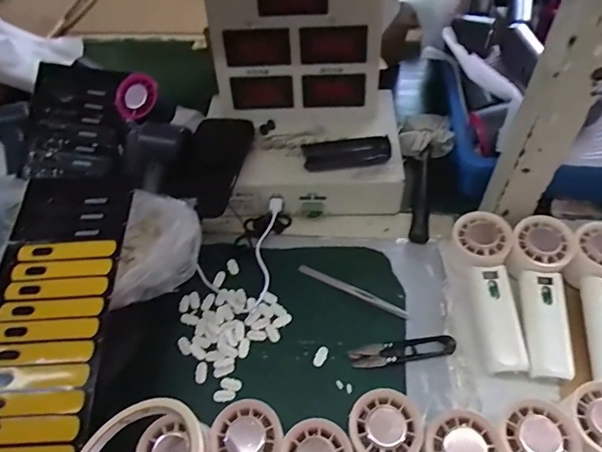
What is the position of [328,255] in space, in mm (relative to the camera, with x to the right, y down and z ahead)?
(32, 34, 510)

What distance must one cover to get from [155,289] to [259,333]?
11.4 cm

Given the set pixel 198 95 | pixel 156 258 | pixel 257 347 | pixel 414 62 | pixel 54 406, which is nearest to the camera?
pixel 54 406

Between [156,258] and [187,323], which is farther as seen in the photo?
[187,323]

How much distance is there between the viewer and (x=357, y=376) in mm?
429

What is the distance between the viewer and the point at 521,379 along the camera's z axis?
16.17 inches

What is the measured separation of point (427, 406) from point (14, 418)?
34.4 cm

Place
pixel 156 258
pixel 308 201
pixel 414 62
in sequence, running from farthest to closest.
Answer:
1. pixel 414 62
2. pixel 308 201
3. pixel 156 258

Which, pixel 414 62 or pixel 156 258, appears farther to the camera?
pixel 414 62

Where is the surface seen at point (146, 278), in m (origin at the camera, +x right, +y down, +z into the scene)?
(-0.141, 0.048, 0.405)

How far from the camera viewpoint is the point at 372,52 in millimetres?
525

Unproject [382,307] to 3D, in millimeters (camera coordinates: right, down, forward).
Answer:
(86, 86, 469)

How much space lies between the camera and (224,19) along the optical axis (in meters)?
0.50

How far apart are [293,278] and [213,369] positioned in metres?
0.12

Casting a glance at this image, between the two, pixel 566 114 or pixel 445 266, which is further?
pixel 445 266

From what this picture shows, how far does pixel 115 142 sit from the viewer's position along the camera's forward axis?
567 mm

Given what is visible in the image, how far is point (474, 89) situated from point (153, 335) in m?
0.47

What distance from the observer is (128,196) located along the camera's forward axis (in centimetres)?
44.5

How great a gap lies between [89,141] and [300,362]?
0.37m

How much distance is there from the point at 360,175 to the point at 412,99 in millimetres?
337

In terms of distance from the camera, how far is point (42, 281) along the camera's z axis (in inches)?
15.82

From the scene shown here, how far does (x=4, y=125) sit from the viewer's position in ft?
2.14

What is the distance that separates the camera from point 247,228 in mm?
523
